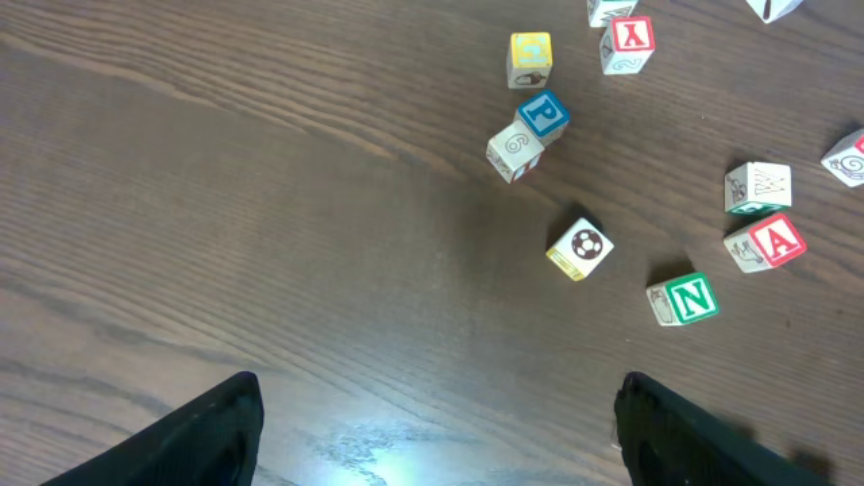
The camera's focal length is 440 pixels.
The yellow-topped cube @ (529, 56) is roughly three centimetres across.
The 3D distance between the yellow-topped cube @ (529, 56) and the blue-lettered cube @ (542, 114) comes to five centimetres.
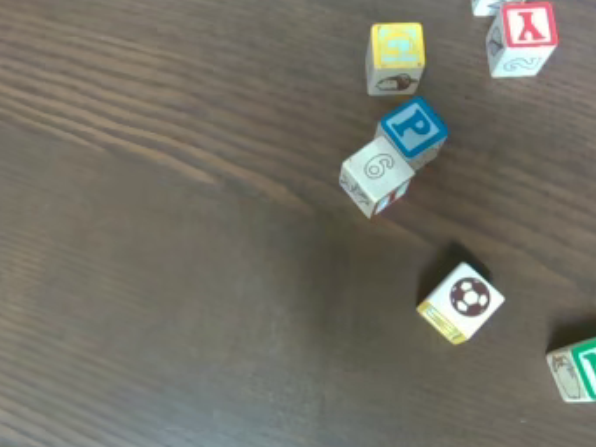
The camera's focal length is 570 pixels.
The 3D distance between the blue-lettered cube @ (411, 126) and the yellow-topped cube @ (395, 53) comes to five centimetres.
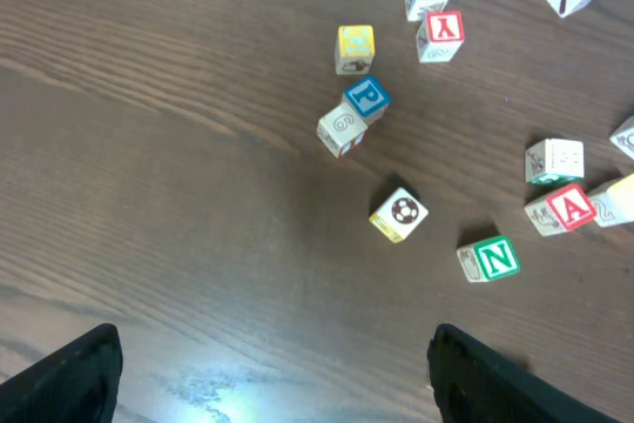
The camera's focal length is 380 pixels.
The 3D distance between the yellow-topped cube @ (356, 42) and the green-lettered cube @ (489, 260) comes to twenty-one centimetres.
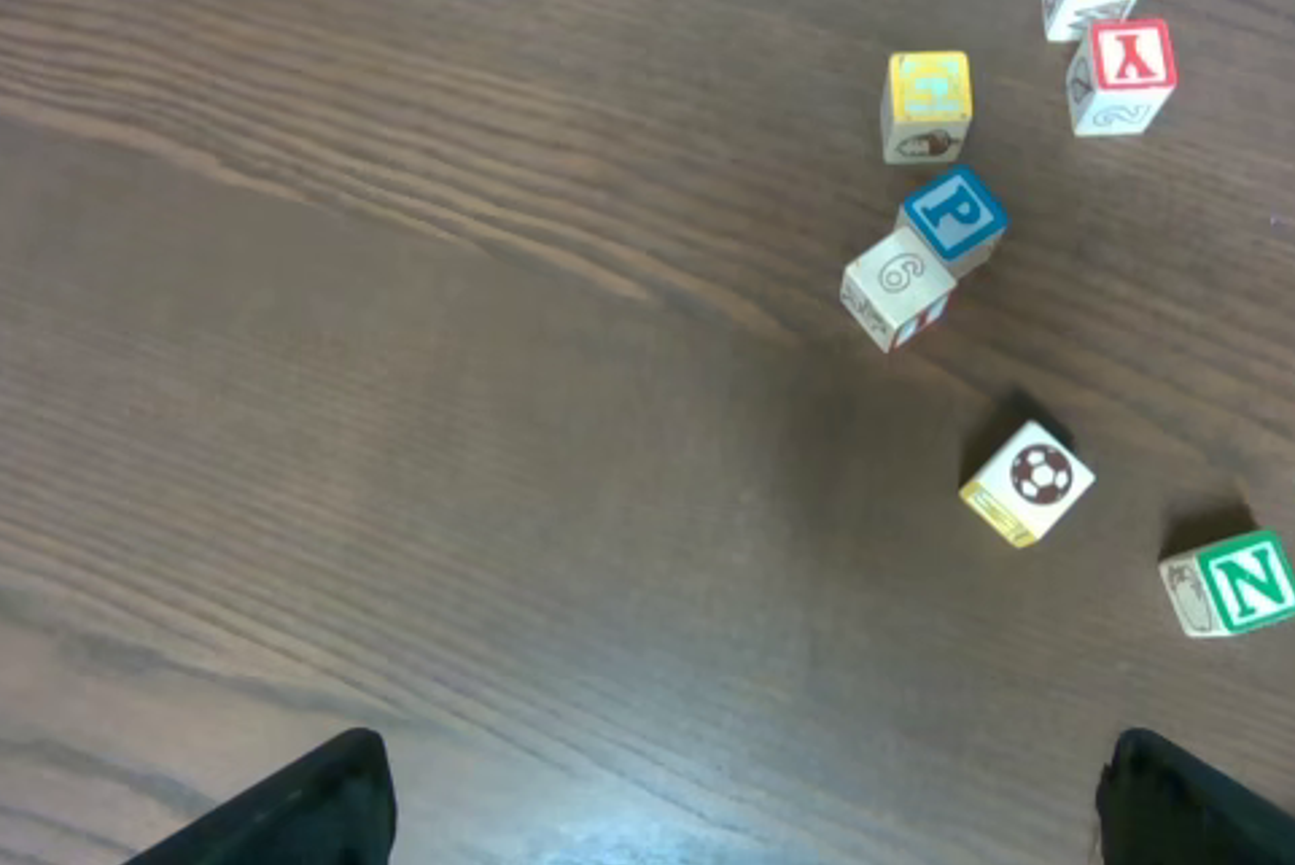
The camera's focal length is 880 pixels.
The 3D distance between the blue-lettered cube @ (957, 216) and the yellow-topped cube @ (927, 98) comes to five centimetres.
